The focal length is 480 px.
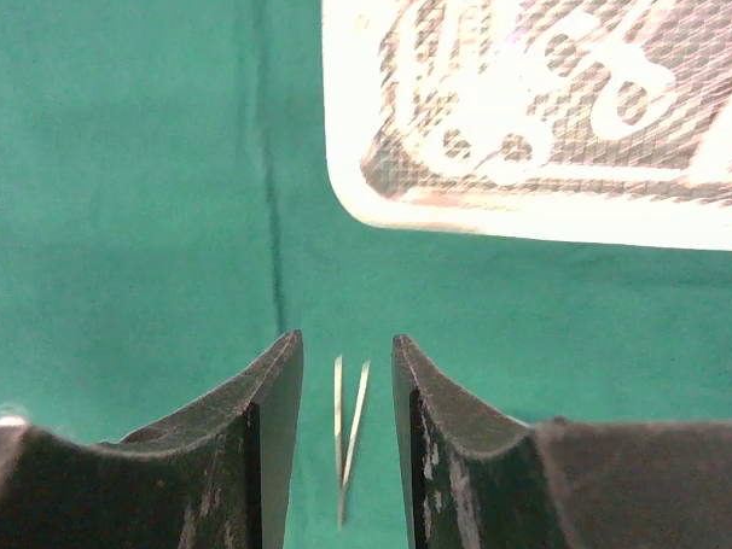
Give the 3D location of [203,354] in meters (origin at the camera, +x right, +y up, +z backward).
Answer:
(-0.105, -0.052, -0.305)

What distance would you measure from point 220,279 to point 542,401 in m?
0.202

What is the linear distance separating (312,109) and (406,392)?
0.609 ft

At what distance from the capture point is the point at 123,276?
0.299 metres

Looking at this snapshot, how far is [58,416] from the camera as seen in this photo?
35.0cm

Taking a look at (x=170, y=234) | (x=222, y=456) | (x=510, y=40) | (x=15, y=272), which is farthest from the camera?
(x=15, y=272)

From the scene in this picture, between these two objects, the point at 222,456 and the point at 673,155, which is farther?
the point at 673,155

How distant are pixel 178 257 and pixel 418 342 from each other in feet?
0.501

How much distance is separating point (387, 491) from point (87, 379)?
0.736ft

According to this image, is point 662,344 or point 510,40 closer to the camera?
point 510,40

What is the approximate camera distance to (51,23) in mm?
257

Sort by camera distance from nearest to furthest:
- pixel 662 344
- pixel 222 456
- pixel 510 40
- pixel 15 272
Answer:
pixel 222 456, pixel 510 40, pixel 662 344, pixel 15 272

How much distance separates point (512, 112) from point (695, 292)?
0.128 m

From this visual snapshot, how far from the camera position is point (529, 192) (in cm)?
22.9

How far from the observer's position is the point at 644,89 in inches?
8.26

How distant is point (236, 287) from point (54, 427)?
0.205 meters

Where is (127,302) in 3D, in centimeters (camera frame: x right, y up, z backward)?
(-15.4, -1.8, -30.4)

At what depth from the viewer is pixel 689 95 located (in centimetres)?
20.8

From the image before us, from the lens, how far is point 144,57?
0.252 m

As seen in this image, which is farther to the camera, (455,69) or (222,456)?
(455,69)

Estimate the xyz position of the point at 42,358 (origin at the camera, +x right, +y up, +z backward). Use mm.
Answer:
(-232, -61, -335)

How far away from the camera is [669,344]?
0.800 ft

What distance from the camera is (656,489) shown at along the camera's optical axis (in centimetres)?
3.0
